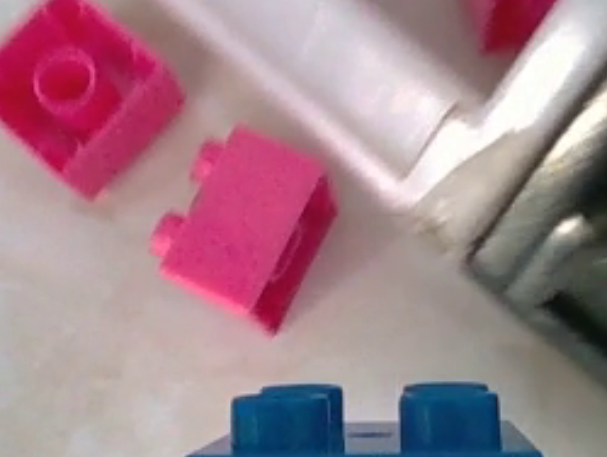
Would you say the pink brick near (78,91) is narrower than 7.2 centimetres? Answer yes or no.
Yes
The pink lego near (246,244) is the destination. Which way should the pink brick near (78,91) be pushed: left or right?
Right
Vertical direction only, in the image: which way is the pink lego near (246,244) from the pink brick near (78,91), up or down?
Down
